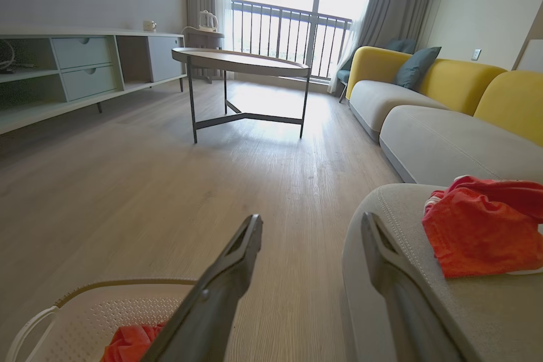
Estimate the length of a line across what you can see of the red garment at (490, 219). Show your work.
Physical span ≈ 11.3 cm
Edge pixels: (488, 179), (495, 274)
Apparent span = sqrt((495 - 488)^2 + (274 - 179)^2) = 95 px
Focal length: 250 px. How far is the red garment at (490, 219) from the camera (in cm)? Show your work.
Depth = focal length * physical span / apparent span = 250 * 11.3 / 95 = 29.7 cm
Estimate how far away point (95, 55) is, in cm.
128.2
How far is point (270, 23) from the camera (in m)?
3.44
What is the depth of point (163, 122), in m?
1.67
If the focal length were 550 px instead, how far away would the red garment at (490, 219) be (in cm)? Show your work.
Depth = focal length * physical span / apparent span = 550 * 11.3 / 95 = 65.4 cm
